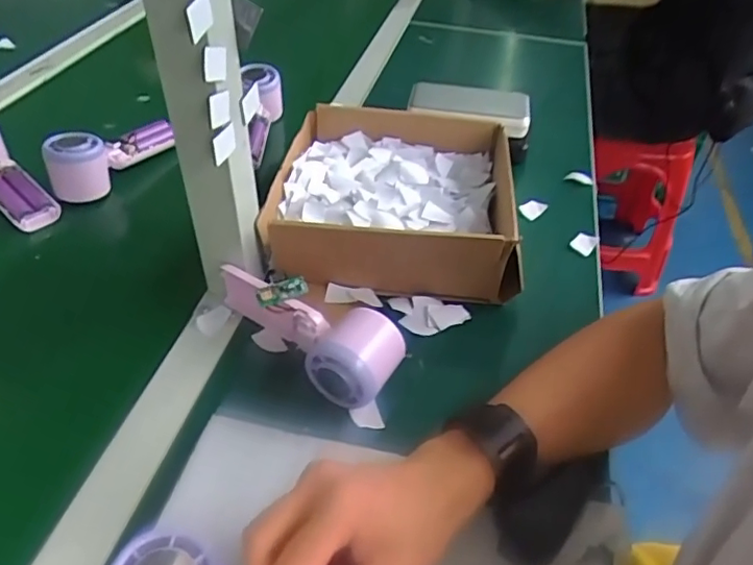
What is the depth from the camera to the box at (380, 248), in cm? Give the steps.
Edges: (256, 220), (517, 220)
True span parallel to the image plane ≈ 25.6 cm
Span in the image = 517 - 256 = 261 px
Focal length ≈ 600 px
Depth = focal length * true span / span in the image = 600 * 25.6 / 261 = 58.9 cm
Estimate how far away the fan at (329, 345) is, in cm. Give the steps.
Edges: (226, 264), (372, 401)
True span parallel to the image plane ≈ 15.6 cm
Span in the image = sqrt((372 - 226)^2 + (401 - 264)^2) = 200 px
Depth = focal length * true span / span in the image = 600 * 15.6 / 200 = 46.8 cm
